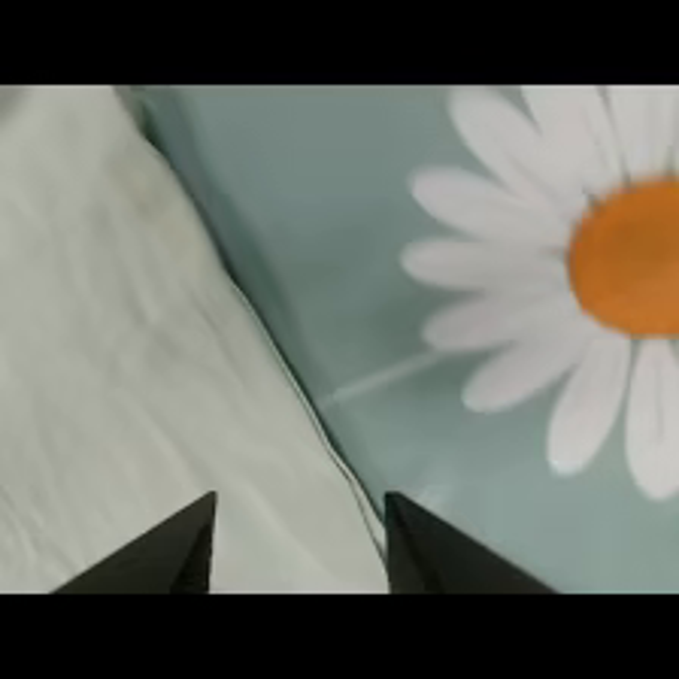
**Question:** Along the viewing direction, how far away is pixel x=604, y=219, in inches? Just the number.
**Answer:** 6.6

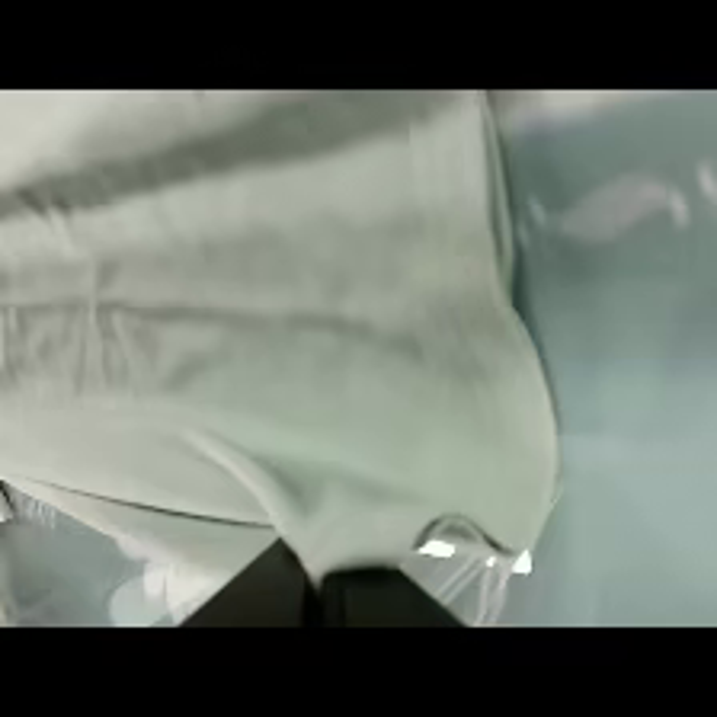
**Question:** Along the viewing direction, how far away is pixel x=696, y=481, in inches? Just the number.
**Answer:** 6.7

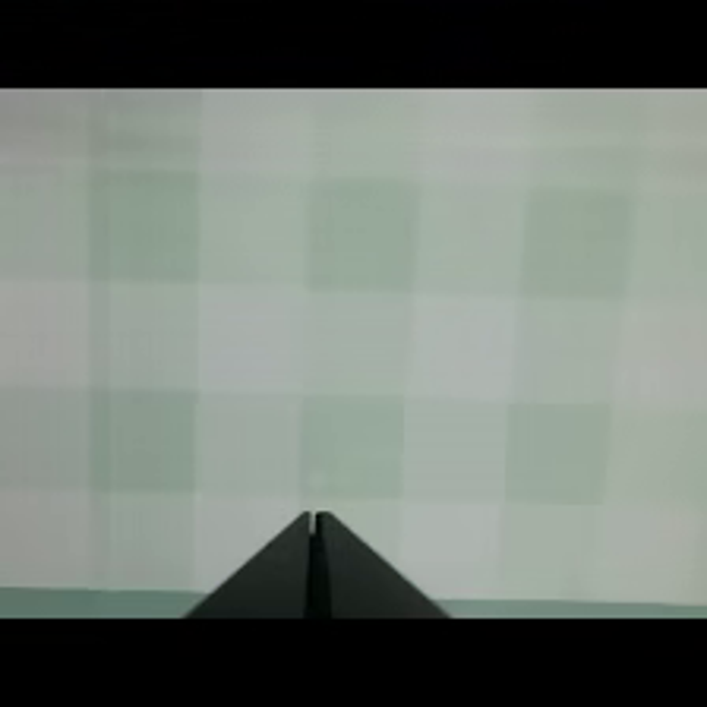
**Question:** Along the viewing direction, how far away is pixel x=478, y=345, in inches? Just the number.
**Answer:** 11.3

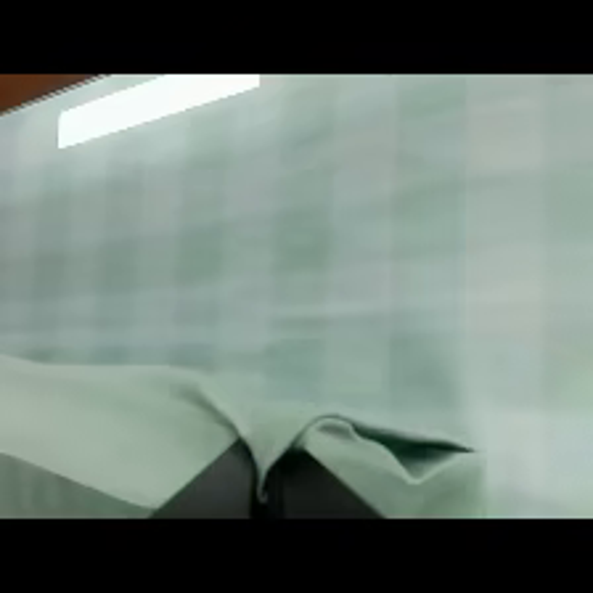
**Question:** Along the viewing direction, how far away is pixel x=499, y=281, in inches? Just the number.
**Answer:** 12.6

